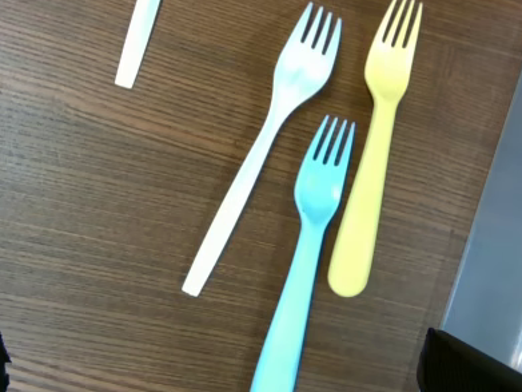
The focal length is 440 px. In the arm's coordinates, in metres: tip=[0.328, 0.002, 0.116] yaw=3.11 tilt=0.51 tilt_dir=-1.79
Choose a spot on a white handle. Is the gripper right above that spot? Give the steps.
White handle: pixel (235, 198)
Spot straight below the gripper: (185, 273)
Gap right in the image ≈ 0.026 m
Gap up in the image ≈ 0.039 m
Image right, in the arm's axes = (cos(yaw), sin(yaw)) = (cos(3.11), sin(3.11)) = (-1.000, 0.032)
Image up, in the arm's axes = (-sin(yaw), cos(yaw)) = (-0.032, -1.000)
Move = gap right × image right + gap up × image up = 0.026 × (-1.000, 0.032) + 0.039 × (-0.032, -1.000) = (-0.027, -0.038) m
New position = tip + move = (0.328, 0.002) + (-0.027, -0.038) = (0.301, -0.036) m
Length of the move = √((-0.027)² + (-0.038)²) = 0.047 m
Lined up (within 0.02 m)? 0.047 ≥ 0.02, so no
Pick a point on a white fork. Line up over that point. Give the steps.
White fork: pixel (307, 58)
Spot straight below the gripper: (185, 273)
Gap right in the image ≈ 0.060 m
Gap up in the image ≈ 0.110 m
Image right, in the arm's axes = (cos(yaw), sin(yaw)) = (cos(3.11), sin(3.11)) = (-1.000, 0.032)
Image up, in the arm's axes = (-sin(yaw), cos(yaw)) = (-0.032, -1.000)
Move = gap right × image right + gap up × image up = 0.060 × (-1.000, 0.032) + 0.110 × (-0.032, -1.000) = (-0.064, -0.108) m
New position = tip + move = (0.328, 0.002) + (-0.064, -0.108) = (0.264, -0.106) m
Length of the move = √((-0.064)² + (-0.108)²) = 0.126 m
Lined up to begin with (within 0.02 m)? 0.126 ≥ 0.02, so no
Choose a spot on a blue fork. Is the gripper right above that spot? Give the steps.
Blue fork: pixel (318, 189)
Spot straight below the gripper: (185, 273)
Gap right in the image ≈ 0.069 m
Gap up in the image ≈ 0.044 m
Image right, in the arm's axes = (cos(yaw), sin(yaw)) = (cos(3.11), sin(3.11)) = (-1.000, 0.032)
Image up, in the arm's axes = (-sin(yaw), cos(yaw)) = (-0.032, -1.000)
Move = gap right × image right + gap up × image up = 0.069 × (-1.000, 0.032) + 0.044 × (-0.032, -1.000) = (-0.070, -0.042) m
New position = tip + move = (0.328, 0.002) + (-0.070, -0.042) = (0.258, -0.040) m
Length of the move = √((-0.070)² + (-0.042)²) = 0.082 m
Lined up (within 0.02 m)? 0.082 ≥ 0.02, so no
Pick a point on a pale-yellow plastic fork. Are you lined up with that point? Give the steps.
Pale-yellow plastic fork: pixel (393, 48)
Spot straight below the gripper: (185, 273)
Gap right in the image ≈ 0.110 m
Gap up in the image ≈ 0.121 m
Image right, in the arm's axes = (cos(yaw), sin(yaw)) = (cos(3.11), sin(3.11)) = (-1.000, 0.032)
Image up, in the arm's axes = (-sin(yaw), cos(yaw)) = (-0.032, -1.000)
Move = gap right × image right + gap up × image up = 0.110 × (-1.000, 0.032) + 0.121 × (-0.032, -1.000) = (-0.114, -0.117) m
New position = tip + move = (0.328, 0.002) + (-0.114, -0.117) = (0.214, -0.115) m
Length of the move = √((-0.114)² + (-0.117)²) = 0.163 m
Lined up (within 0.02 m)? 0.163 ≥ 0.02, so no
